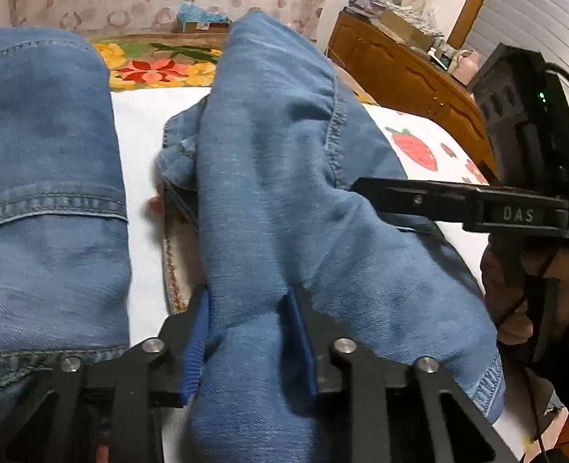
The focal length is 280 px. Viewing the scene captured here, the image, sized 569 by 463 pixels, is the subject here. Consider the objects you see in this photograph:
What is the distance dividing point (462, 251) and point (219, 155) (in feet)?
0.77

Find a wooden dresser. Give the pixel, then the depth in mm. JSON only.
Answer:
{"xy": [401, 65], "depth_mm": 1372}

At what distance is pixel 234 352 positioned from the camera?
0.10 metres

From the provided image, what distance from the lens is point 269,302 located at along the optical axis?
111 millimetres

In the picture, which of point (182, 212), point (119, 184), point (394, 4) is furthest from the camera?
point (394, 4)

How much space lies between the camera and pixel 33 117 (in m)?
0.10

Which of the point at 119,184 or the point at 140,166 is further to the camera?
the point at 140,166

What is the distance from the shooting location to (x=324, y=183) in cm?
13.3

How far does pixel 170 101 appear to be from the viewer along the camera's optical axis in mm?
212

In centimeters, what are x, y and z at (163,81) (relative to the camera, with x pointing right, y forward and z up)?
(-34.8, 69.4, 44.7)

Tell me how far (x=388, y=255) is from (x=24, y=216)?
0.512 feet

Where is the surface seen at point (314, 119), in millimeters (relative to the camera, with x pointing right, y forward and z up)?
(19, 157, 65)

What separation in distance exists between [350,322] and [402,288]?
1.07 inches

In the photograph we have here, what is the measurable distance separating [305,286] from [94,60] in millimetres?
197

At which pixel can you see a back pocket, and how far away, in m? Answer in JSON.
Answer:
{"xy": [28, 147], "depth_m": 0.088}

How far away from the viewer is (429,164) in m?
0.30

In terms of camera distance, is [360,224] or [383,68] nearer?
[360,224]

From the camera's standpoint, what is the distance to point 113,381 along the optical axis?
5.6 centimetres

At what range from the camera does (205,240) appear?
0.12 meters
